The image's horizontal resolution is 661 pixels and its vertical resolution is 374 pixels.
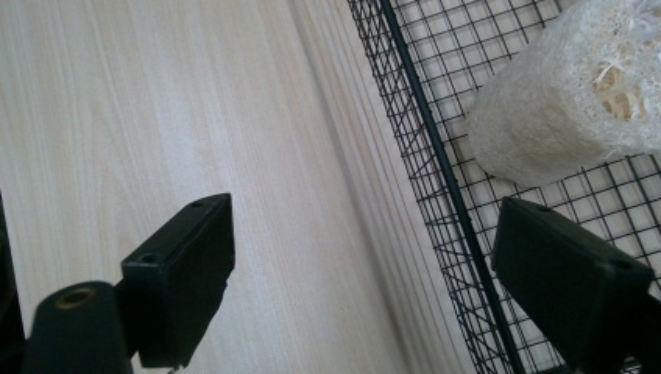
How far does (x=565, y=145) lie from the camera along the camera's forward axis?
12.7 cm

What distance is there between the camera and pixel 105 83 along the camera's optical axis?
21.9cm

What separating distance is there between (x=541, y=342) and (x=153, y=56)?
28.6 centimetres

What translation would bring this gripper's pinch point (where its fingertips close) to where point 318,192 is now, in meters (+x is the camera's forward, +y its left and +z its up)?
(0.088, 0.015, 0.003)

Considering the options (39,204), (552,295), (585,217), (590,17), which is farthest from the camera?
(39,204)

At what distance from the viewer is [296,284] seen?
0.19 meters

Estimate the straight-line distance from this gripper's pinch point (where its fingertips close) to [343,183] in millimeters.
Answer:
88

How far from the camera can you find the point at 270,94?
0.689 ft

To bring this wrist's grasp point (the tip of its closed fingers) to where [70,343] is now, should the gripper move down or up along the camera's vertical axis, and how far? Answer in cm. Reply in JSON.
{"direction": "down", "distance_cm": 1.7}

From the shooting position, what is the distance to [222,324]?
19.4 cm

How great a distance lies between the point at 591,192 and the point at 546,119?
9.6 centimetres

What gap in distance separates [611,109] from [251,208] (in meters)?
0.17

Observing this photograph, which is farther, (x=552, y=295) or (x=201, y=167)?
(x=201, y=167)

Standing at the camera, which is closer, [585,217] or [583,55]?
[583,55]

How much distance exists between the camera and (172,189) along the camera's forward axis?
206 mm

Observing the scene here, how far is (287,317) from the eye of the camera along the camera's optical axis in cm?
19.2

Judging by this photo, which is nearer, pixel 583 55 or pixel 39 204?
pixel 583 55

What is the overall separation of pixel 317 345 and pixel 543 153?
0.488 ft

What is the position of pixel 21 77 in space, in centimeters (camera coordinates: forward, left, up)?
(22.4, 20.5, 7.3)

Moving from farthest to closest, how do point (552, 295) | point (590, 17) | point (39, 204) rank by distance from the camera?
point (39, 204) > point (590, 17) > point (552, 295)

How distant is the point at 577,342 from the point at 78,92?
0.28m

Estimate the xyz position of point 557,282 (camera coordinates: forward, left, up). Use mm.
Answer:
(72, -49, -21)

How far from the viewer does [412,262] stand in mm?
191

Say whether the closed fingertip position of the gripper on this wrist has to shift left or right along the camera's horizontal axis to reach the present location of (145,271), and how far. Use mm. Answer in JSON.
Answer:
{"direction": "left", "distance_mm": 42}

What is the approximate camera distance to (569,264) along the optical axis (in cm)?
6.9

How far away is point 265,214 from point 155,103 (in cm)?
10.2

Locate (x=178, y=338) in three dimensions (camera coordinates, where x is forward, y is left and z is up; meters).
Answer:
(0.067, 0.030, -0.030)
